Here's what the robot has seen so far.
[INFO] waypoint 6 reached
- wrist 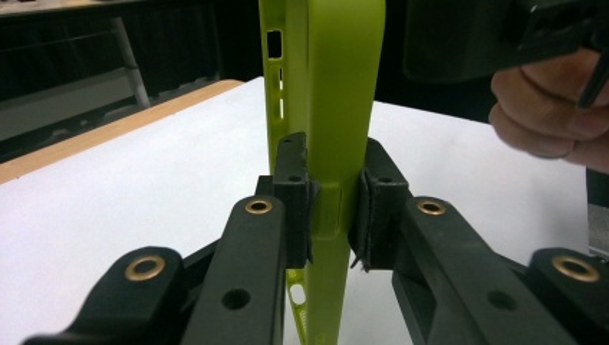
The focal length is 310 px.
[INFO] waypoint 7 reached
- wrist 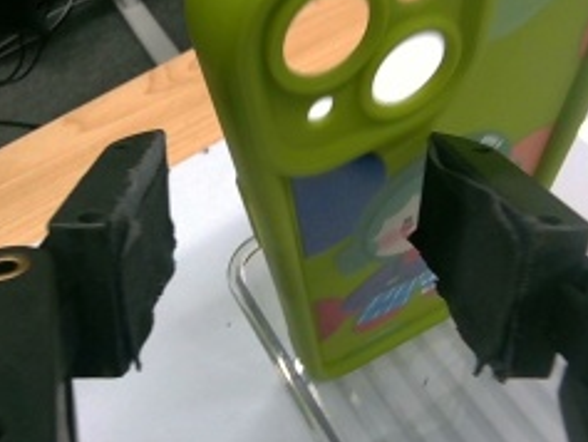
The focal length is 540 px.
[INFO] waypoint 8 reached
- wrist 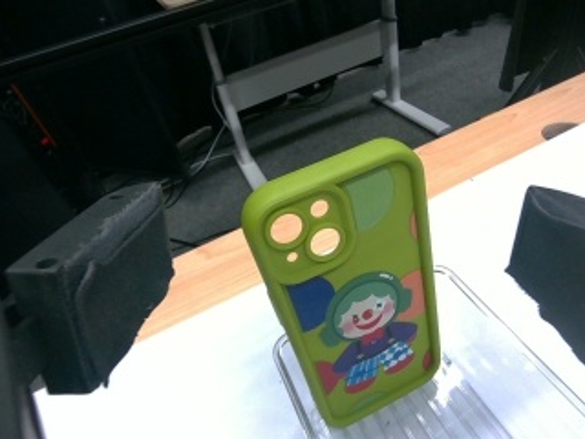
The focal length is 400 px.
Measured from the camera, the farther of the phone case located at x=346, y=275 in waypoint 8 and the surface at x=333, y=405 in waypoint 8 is the surface at x=333, y=405 in waypoint 8.
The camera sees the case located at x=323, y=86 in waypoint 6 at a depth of 2.7 inches.
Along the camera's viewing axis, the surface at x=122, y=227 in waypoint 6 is 10.7 inches out.
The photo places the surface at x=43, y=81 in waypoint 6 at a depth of 61.6 inches.
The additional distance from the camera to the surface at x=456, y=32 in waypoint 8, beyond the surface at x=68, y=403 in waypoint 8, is 82.0 inches.
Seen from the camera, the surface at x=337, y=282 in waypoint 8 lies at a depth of 6.8 inches.
